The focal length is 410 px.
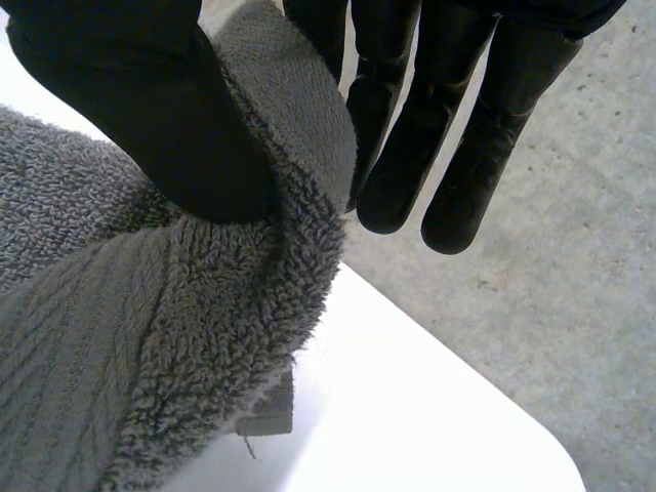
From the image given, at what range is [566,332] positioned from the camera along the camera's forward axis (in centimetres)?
53.7

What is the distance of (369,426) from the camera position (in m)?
0.343

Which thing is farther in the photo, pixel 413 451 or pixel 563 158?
pixel 563 158

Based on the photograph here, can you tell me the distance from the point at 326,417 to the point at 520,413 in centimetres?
36.7

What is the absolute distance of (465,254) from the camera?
563mm

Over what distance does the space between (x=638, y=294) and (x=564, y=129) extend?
0.227 meters

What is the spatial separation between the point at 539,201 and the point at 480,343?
215 millimetres

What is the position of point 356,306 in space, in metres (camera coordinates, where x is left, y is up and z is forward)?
(-0.041, -0.083, 0.524)

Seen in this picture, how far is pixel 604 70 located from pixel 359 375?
45.2 cm

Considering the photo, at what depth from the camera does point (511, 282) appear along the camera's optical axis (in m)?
0.549

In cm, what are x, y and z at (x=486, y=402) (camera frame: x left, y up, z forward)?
(-21.0, -20.7, 52.0)

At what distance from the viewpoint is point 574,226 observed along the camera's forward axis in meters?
0.511

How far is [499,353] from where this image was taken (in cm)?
57.1

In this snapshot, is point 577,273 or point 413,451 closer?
point 413,451

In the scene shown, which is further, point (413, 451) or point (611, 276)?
point (611, 276)

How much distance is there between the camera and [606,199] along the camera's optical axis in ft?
1.620

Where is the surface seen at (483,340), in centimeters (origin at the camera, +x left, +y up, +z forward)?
(-22.7, -14.0, 57.6)

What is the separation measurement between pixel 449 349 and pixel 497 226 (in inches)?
7.57

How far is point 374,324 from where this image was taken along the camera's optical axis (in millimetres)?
515

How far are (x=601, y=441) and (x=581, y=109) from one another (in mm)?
444

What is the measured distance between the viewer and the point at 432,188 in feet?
1.838
